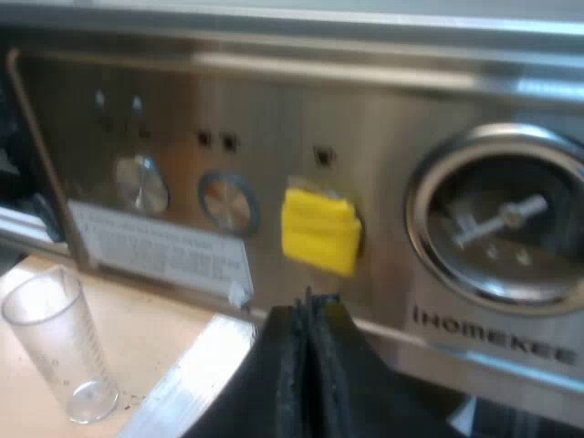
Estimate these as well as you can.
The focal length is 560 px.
Need to know the nearer one: the point at (49, 324) or the point at (145, 306).
=> The point at (49, 324).
Judging by depth only, is the point at (67, 281) nearer to the viewer than the point at (130, 343)? (Y/N)
=> Y.
Please report the distance between the lens and the point at (157, 318). A rough figure will do. Write numbers in words.
=> Fifty-two centimetres.
Please verify whether the lens is less than 40 centimetres from the point at (106, 305). (Y/N)
=> N.
Need depth of the point at (8, 376) from the camera. A rough figure will do. Write numbers in words.
=> Forty-eight centimetres.
distance from the point at (157, 318) to the point at (49, 324)? A rough figure will do. Write numbers in words.
=> Fifteen centimetres.
